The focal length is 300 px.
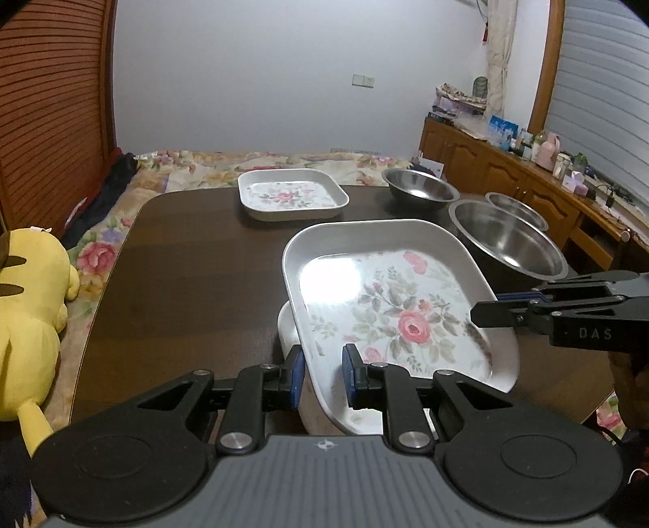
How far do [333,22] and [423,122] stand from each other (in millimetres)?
1117

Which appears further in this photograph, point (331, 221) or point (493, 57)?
point (493, 57)

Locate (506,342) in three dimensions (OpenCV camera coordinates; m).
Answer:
(0.124, 0.042, 0.182)

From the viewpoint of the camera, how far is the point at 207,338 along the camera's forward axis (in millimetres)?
225

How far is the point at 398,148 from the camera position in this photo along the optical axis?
2303mm

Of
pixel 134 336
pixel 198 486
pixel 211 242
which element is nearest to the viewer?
pixel 198 486

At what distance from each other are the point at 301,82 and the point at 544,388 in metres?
2.228

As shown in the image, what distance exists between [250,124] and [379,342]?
7.129 ft

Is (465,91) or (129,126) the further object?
(465,91)

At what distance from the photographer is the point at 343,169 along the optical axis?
1370 millimetres

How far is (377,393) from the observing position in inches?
3.80

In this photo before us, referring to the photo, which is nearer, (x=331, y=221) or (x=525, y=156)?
(x=331, y=221)

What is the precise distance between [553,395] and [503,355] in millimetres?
118

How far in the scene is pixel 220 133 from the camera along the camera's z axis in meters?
1.893

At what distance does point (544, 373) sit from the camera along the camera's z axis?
0.238m

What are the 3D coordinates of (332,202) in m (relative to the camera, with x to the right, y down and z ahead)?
(0.005, -0.118, 0.439)

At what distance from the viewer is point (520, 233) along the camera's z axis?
0.374 metres

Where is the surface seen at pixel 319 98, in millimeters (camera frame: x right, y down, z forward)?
(-72, -1342, 1911)

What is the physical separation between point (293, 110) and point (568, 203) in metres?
1.870

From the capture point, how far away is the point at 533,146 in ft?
4.893

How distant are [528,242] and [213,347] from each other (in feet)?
1.378

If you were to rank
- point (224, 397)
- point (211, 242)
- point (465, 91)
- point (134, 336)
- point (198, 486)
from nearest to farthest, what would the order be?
point (198, 486) → point (224, 397) → point (134, 336) → point (211, 242) → point (465, 91)

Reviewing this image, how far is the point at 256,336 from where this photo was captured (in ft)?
0.769
